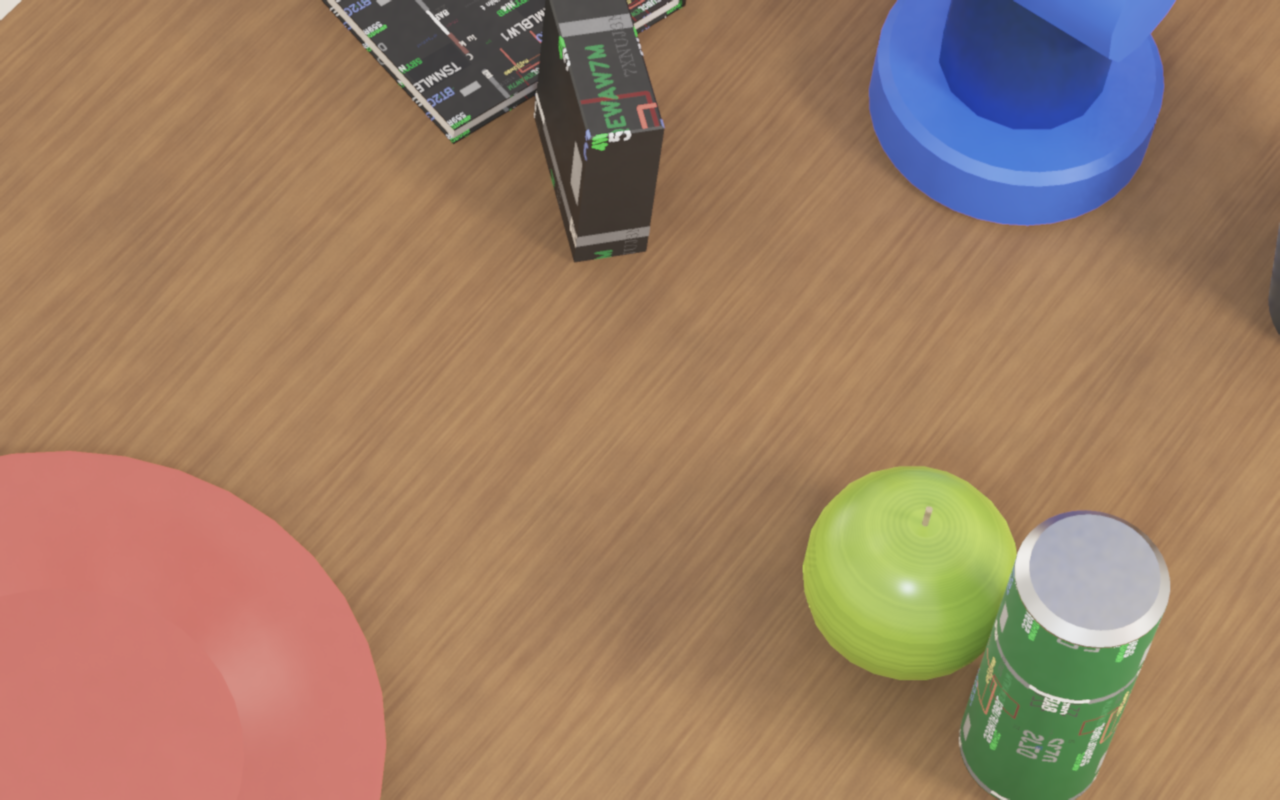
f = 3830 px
line length the can seen at (1063, 656) to the box seen at (598, 126): 0.29 m
distance camera to the box seen at (598, 126): 1.44 m
measured depth of the can seen at (1063, 656): 1.29 m
spatial distance the point at (406, 571) to the point at (499, 87): 0.22 m
the point at (406, 571) depth (from camera): 1.43 m
the point at (499, 87) depth from viewpoint: 1.54 m
